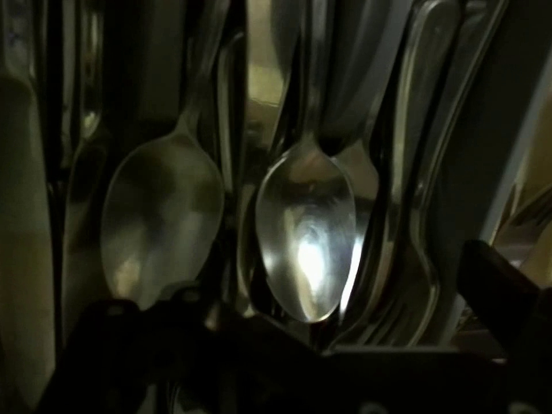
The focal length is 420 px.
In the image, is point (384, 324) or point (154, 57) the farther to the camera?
point (384, 324)

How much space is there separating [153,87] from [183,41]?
0.056 feet

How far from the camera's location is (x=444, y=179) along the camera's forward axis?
0.169 meters

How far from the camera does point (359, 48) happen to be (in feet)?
0.455

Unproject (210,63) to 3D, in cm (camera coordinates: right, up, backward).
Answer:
(-2.1, 4.6, -13.5)

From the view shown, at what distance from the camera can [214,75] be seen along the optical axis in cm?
13.7

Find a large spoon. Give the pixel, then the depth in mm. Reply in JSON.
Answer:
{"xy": [164, 213], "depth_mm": 143}

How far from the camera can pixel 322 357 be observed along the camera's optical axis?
0.084 meters

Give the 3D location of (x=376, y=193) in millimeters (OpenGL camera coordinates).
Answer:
(39, 5, -165)

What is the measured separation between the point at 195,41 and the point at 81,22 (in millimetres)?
33

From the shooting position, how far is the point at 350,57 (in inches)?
5.51

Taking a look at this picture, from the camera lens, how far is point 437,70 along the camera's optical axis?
0.154 metres

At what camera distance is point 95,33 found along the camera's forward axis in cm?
12.2

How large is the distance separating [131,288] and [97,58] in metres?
0.076

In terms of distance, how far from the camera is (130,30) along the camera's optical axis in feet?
0.419

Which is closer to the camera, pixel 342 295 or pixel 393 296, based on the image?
pixel 342 295

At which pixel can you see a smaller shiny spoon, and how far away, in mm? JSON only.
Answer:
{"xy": [307, 230], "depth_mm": 148}

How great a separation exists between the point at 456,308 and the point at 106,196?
14.0 centimetres

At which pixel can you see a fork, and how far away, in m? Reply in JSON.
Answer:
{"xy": [549, 202], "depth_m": 0.212}

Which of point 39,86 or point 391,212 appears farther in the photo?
point 391,212
